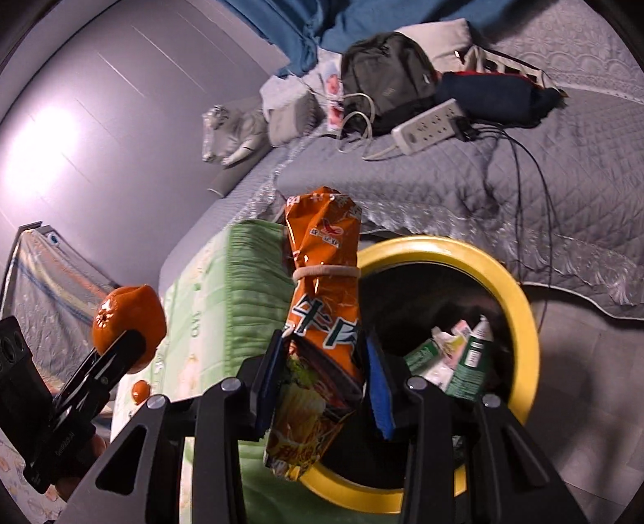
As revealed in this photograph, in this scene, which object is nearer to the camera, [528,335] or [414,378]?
[414,378]

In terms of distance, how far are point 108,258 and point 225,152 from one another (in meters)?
1.32

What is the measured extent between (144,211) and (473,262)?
2.22 metres

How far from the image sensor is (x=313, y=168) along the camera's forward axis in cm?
93.2

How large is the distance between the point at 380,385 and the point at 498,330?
16.9cm

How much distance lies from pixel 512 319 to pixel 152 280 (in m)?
2.34

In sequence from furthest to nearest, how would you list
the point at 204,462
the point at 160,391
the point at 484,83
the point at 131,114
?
the point at 131,114
the point at 484,83
the point at 160,391
the point at 204,462

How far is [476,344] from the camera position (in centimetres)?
19.2

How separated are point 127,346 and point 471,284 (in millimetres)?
285

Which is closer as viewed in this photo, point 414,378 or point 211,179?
point 414,378

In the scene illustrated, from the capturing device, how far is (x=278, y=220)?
1.26 meters

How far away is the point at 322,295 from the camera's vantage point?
122 mm

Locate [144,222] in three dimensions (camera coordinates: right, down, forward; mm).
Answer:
(-1465, -345, 1708)

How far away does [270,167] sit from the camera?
1.43 meters

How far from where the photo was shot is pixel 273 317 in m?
0.41

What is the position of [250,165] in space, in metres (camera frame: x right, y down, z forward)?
(-0.544, -0.738, 1.790)

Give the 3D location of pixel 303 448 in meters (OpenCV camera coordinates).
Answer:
(-0.008, 0.083, 0.091)

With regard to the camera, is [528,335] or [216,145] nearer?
[528,335]

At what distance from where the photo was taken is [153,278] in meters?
1.85

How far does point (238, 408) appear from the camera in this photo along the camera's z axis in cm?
7.0

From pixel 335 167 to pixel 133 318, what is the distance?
78.9cm

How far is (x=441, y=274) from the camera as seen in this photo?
243 mm

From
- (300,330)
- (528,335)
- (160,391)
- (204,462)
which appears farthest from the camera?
(160,391)
